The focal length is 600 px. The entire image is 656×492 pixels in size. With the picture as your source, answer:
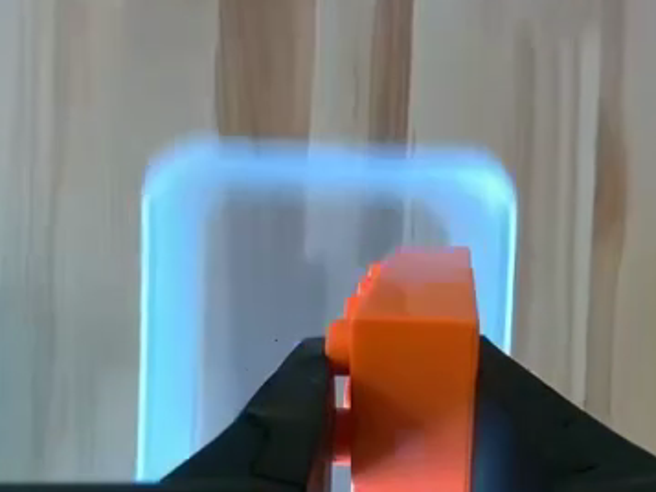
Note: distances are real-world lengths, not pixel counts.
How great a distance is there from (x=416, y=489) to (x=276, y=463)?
0.034 meters

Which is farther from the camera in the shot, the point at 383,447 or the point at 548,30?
the point at 548,30

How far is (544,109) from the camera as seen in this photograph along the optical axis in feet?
0.911

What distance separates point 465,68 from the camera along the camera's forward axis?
0.277 m

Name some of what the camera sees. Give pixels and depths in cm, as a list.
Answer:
- red block [410,371]: 8.7 cm

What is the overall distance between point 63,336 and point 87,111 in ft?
0.336

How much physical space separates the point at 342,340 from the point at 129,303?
200 millimetres

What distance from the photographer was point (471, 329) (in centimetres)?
8.6

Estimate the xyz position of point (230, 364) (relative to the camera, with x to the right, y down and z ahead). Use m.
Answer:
(-0.044, 0.054, 0.270)

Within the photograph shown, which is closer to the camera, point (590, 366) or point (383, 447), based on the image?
point (383, 447)

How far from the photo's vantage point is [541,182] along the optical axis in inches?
10.88

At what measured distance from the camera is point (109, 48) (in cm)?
27.3

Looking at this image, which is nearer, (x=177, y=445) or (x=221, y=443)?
(x=221, y=443)

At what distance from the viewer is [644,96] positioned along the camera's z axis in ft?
0.916

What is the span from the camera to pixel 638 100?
0.915 ft

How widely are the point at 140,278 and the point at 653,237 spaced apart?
239 millimetres

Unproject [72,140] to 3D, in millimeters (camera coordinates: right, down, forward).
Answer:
(-115, -47, 271)

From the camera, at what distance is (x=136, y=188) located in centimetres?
27.1
